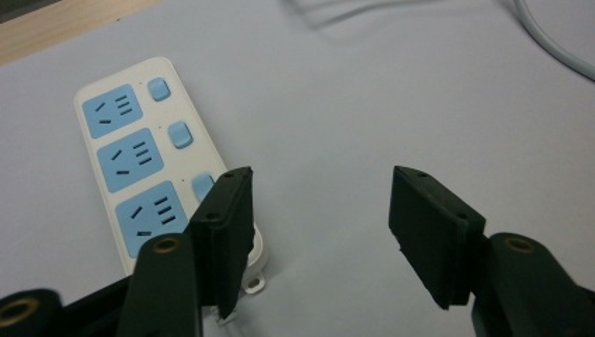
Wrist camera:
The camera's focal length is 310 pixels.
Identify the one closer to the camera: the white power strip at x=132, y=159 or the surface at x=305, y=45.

white power strip at x=132, y=159

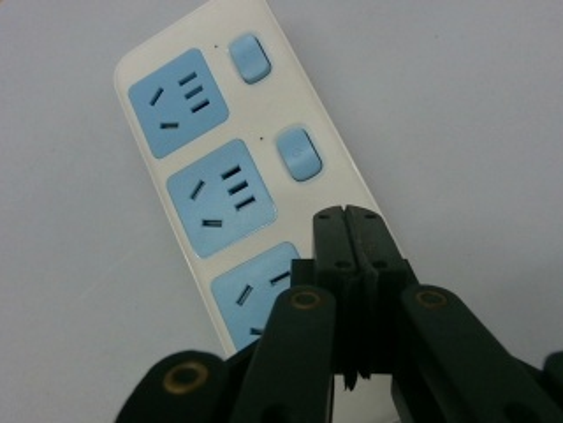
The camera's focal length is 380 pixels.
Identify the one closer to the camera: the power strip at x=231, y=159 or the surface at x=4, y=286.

power strip at x=231, y=159

